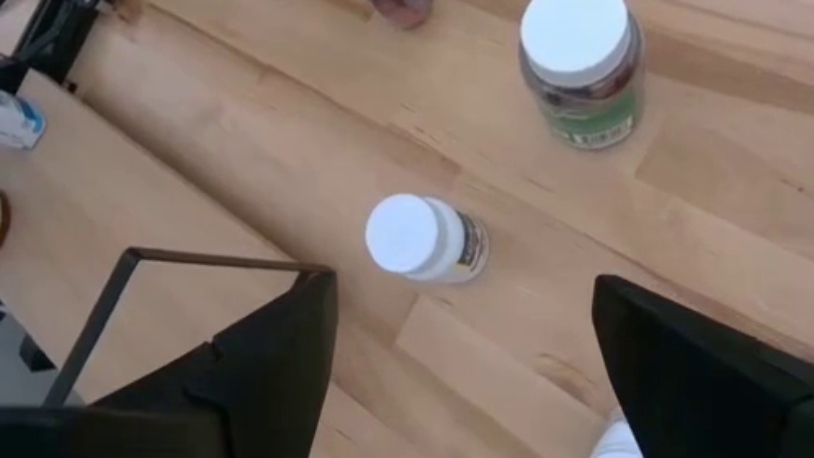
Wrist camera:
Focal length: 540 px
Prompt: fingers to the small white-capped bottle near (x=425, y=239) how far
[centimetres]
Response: 17.7

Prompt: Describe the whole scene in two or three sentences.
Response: A camera looks down at a light wooden surface with a few containers spread out on it. Dark gripper fingers reach in from the lower left and lower right. A raised wooden board and some dark equipment are visible along the left side.

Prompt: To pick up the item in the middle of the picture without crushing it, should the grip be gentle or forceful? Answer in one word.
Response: Gentle

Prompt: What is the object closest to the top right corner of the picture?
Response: It is a jar-like bottle with a white lid and a green label.

